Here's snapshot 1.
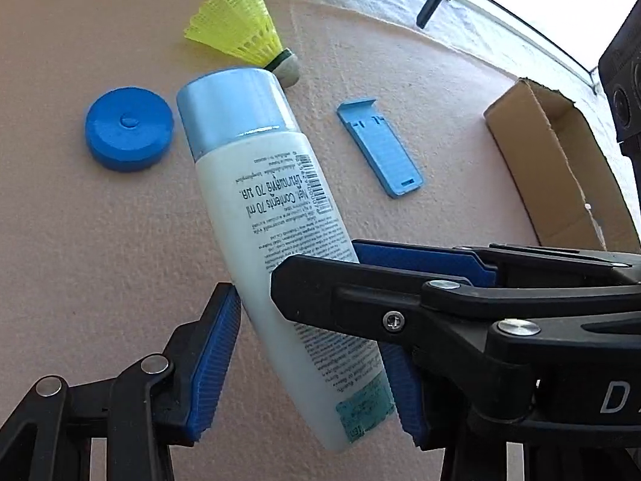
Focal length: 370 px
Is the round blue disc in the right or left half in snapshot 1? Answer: Left
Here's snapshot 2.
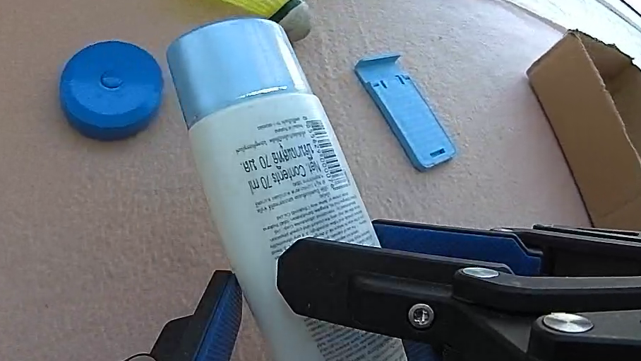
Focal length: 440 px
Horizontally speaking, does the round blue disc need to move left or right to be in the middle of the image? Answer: Right
